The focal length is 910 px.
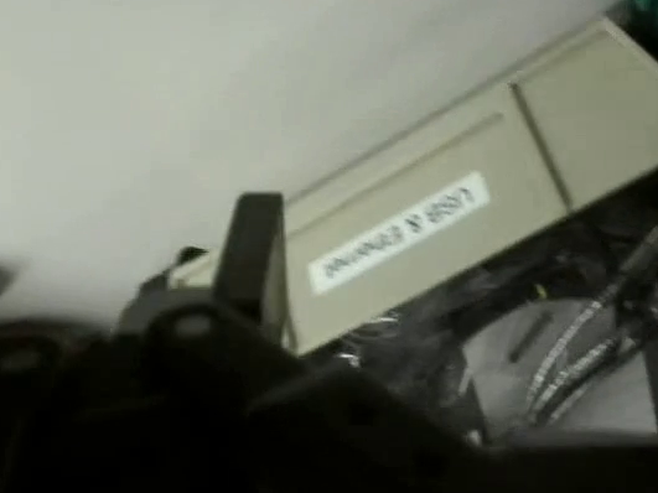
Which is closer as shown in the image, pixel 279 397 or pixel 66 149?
pixel 279 397

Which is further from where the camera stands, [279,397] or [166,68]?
[166,68]

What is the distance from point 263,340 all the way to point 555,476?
0.04 m

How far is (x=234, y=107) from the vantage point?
0.33m

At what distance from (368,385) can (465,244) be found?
0.21m

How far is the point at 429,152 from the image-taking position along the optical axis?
32.3cm

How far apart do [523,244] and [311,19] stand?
10.6 cm

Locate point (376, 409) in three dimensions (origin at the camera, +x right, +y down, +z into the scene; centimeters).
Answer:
(0.5, 1.6, 9.1)

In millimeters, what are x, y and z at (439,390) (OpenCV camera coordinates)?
(52, 67, 428)

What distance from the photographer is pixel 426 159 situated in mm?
323

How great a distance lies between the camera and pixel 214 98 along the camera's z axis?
0.32 metres

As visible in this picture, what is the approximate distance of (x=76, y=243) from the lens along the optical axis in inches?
14.97

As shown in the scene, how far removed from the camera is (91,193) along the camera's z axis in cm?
35.4

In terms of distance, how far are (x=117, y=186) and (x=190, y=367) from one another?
258mm

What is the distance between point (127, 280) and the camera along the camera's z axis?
411 millimetres

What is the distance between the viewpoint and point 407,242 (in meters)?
0.32

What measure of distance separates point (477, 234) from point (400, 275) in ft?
0.10

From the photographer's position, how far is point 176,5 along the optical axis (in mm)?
284

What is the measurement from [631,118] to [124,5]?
0.536 ft

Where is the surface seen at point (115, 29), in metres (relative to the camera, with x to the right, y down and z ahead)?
(-0.067, -0.069, 0.288)
